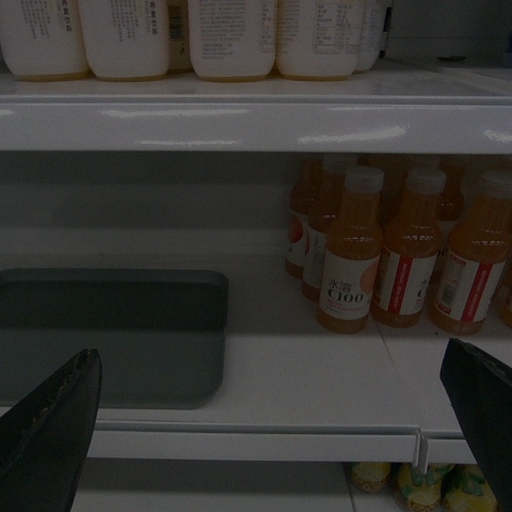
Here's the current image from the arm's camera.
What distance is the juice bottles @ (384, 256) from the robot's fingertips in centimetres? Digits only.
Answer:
44.0
